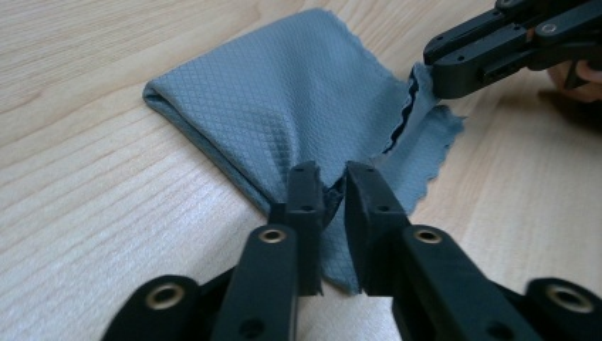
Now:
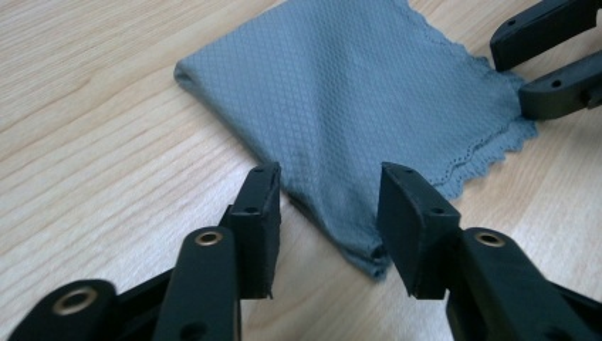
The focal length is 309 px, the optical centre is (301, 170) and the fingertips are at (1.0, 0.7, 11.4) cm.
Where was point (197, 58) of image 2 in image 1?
[171, 77]
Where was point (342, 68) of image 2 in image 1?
[307, 91]
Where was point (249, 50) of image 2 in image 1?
[224, 67]
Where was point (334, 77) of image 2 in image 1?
[300, 97]
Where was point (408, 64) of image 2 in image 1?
[360, 95]
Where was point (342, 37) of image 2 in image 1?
[306, 63]
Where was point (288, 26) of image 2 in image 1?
[260, 47]
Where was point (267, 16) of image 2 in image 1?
[238, 40]
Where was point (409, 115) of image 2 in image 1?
[362, 139]
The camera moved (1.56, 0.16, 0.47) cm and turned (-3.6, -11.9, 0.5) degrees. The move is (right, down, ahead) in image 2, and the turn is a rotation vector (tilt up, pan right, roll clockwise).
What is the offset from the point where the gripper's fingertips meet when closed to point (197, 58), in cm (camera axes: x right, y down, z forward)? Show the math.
In image 1: (171, 77)
Lens distortion: small
Without the rotation = (171, 77) rotated by (3.6, 11.9, -0.5) degrees = (239, 63)
Disparity in x = 239 − 197 = 42 px
Pixels from centre = 239 − 301 = -62 px
Depth = (focal length × move right − pixels from centre × move ahead) / disparity = (309 × 1.56 − (-62) × 0.47) / 42 = (482.04 − (-29.14)) / 42 = 511.18 / 42 = 12.2 cm
Right of the camera = (x − centre x) × depth / focal length = (197 − 301) × 12.2 / 309 = -4.1 cm
Down from the camera = (y − centre y) × depth / focal length = (58 − 170) × 12.2 / 309 = -4.4 cm
From the fingertips = (right, down, depth) − fingertips = (-4.1, -4.4, 12.2) − (1.0, 0.7, 11.4) = (-5.1, -5.1, 0.8) cm
Would the fingertips close on that exact spot? no
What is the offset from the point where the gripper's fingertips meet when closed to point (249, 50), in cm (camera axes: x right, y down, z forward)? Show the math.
In image 1: (224, 67)
Lens distortion: small
Without the rotation = (224, 67) rotated by (3.6, 11.9, -0.5) degrees = (288, 49)
Disparity in x = 288 − 249 = 39 px
Pixels from centre = 288 − 301 = -13 px
Depth = (focal length × move right − pixels from centre × move ahead) / disparity = (309 × 1.56 − (-13) × 0.47) / 39 = (482.04 − (-6.11)) / 39 = 488.15 / 39 = 12.5 cm
Right of the camera = (x − centre x) × depth / focal length = (249 − 301) × 12.5 / 309 = -2.1 cm
Down from the camera = (y − centre y) × depth / focal length = (50 − 170) × 12.5 / 309 = -4.9 cm
From the fingertips = (right, down, depth) − fingertips = (-2.1, -4.9, 12.5) − (1.0, 0.7, 11.4) = (-3.1, -5.6, 1.1) cm
Would the fingertips close on that exact spot? no
